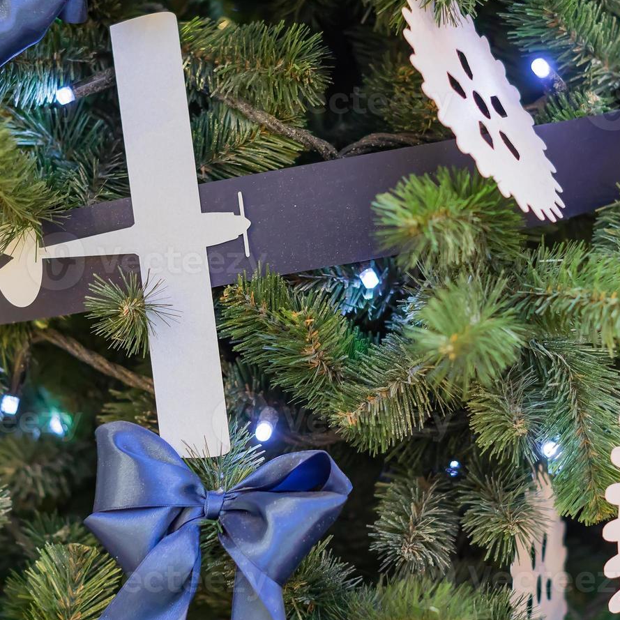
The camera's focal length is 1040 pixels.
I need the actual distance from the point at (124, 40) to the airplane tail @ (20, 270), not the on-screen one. Between the point at (124, 40) and the airplane tail @ (20, 270), the distance is 4.2 inches.
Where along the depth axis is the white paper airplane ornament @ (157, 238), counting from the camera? The camera sees the white paper airplane ornament @ (157, 238) at a depth of 17.0 inches.
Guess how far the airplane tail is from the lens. The camera depth at the airplane tail is 17.1 inches.
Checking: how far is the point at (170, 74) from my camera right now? The camera depth at the point at (170, 74) is 17.2 inches.
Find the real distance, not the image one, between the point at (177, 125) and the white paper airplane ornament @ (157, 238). From the point at (177, 125) to the white paper airplane ornament @ (157, 238) it is 1.9 inches.
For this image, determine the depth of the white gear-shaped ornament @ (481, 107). The white gear-shaped ornament @ (481, 107) appears at a camera distance of 16.8 inches.
